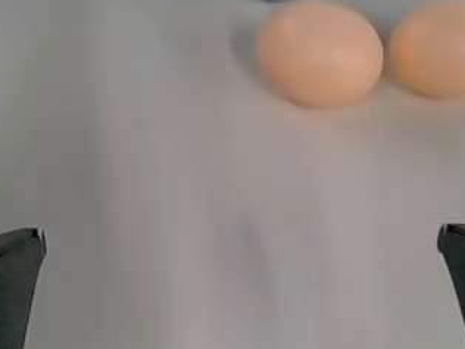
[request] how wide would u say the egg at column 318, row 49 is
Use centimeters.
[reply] 5.2
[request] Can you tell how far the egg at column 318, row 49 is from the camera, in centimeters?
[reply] 22.6
